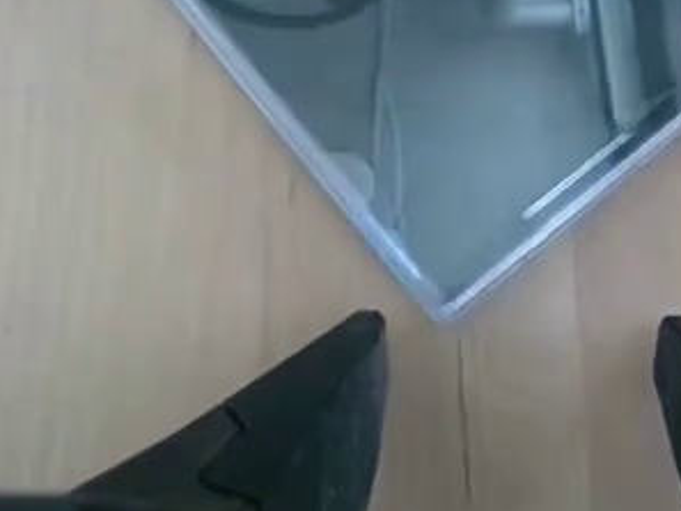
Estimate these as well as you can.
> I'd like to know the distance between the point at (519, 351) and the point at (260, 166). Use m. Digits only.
0.045
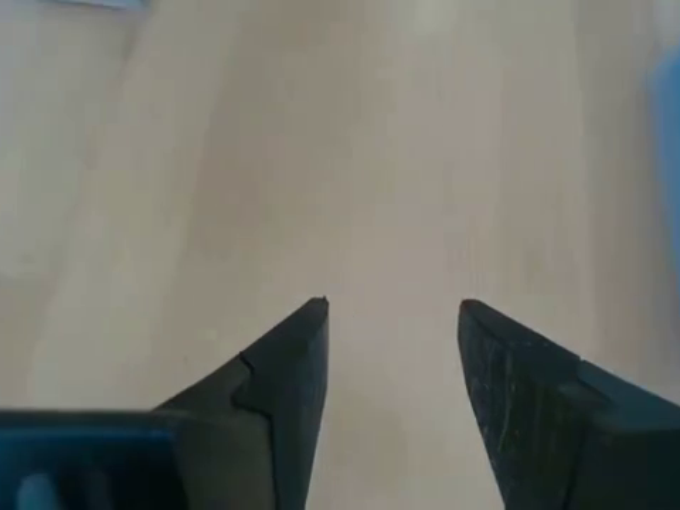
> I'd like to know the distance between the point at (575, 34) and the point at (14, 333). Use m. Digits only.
0.313
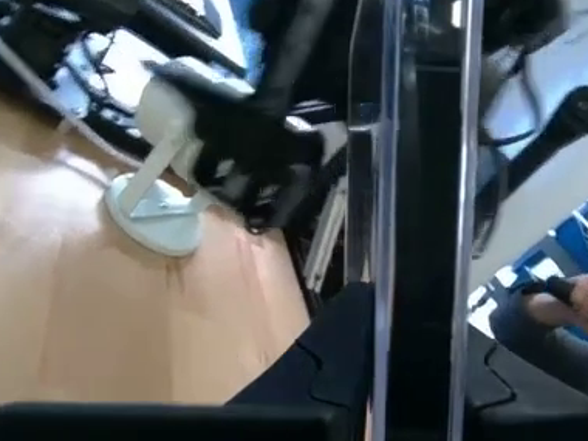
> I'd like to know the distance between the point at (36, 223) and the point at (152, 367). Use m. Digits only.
0.148
